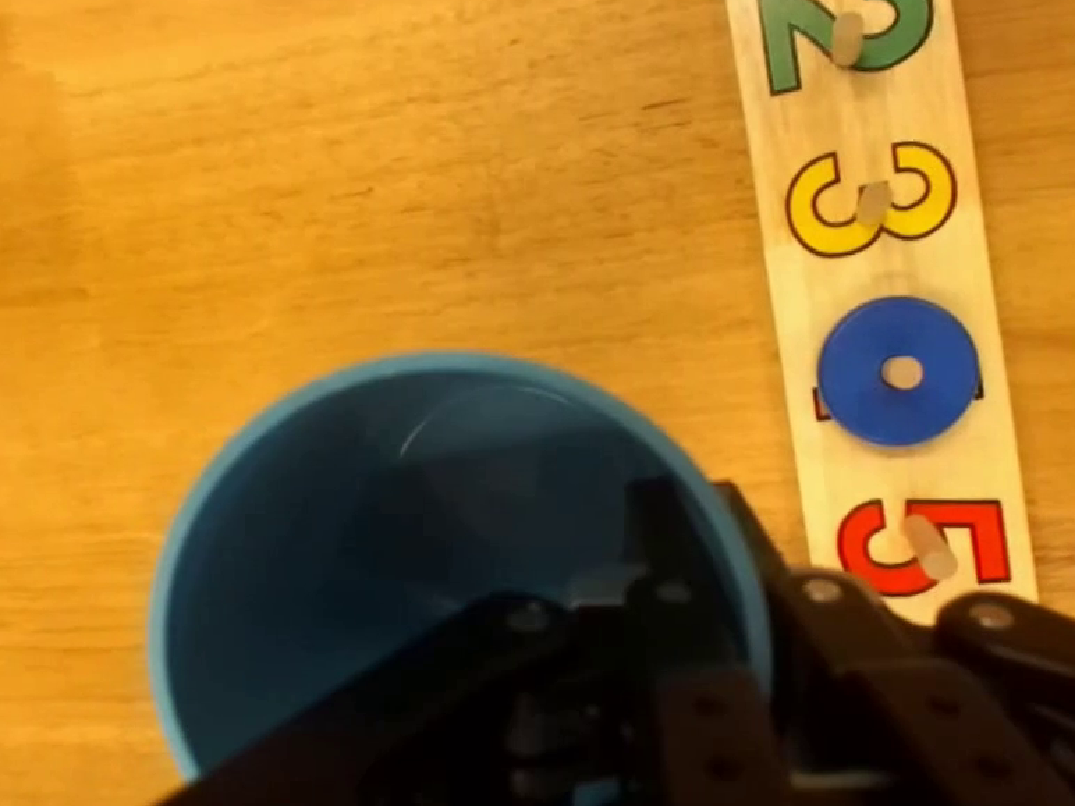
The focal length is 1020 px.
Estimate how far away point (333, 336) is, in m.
0.319
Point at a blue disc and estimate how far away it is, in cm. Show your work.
Location: (893, 326)
Endpoints: (818, 371), (978, 371)
Apparent span = 978 - 818 = 160 px
Real span: about 3.8 cm
Distance from the camera = focal length * real span / apparent span = 1020 * 3.8 / 160 = 24.2 cm
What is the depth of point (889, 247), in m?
0.265
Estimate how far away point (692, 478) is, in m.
0.139
